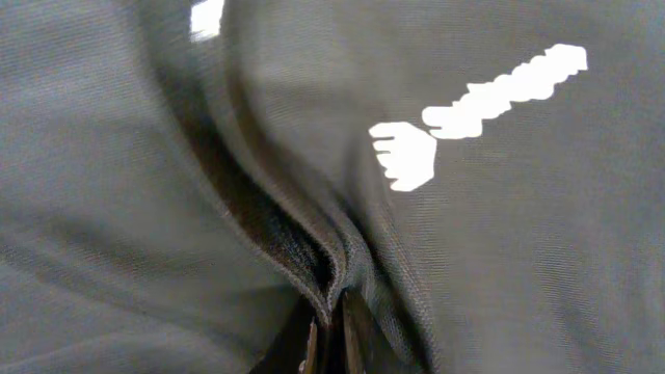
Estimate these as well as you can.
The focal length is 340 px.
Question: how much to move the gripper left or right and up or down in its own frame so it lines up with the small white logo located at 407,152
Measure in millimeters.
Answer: 26 millimetres to the right, then 34 millimetres up.

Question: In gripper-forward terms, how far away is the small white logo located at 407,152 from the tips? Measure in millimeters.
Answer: 37 millimetres.

